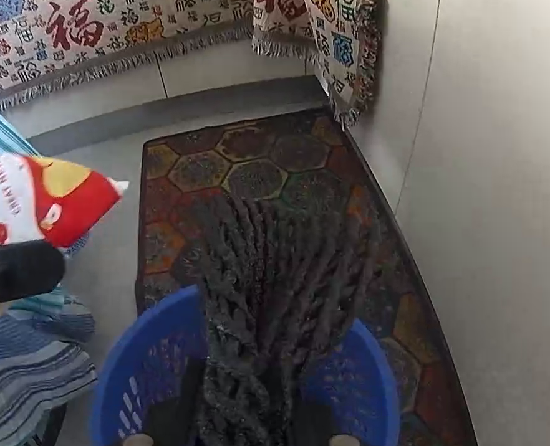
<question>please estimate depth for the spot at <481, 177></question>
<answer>37 cm or so.</answer>
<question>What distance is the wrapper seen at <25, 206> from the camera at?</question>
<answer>17 cm, roughly.</answer>
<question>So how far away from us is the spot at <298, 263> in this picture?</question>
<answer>The depth is 13 cm.</answer>
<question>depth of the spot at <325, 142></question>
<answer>Maybe 87 cm.</answer>
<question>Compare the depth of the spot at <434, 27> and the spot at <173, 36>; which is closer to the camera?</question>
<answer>the spot at <434, 27></answer>
